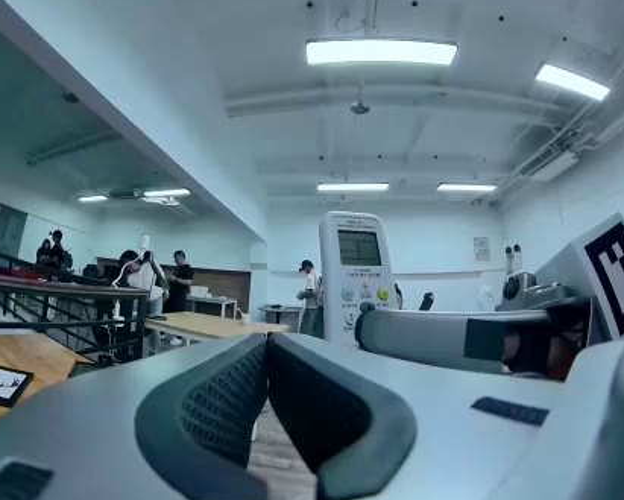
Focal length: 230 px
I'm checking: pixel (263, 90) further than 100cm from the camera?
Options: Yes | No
Yes

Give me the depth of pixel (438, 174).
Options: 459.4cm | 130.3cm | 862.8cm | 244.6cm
459.4cm

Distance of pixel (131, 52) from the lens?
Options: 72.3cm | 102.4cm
102.4cm

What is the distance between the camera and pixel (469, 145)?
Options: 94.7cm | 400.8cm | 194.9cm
400.8cm

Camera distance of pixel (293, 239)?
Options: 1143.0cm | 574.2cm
574.2cm

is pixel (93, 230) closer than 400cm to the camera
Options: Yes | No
No

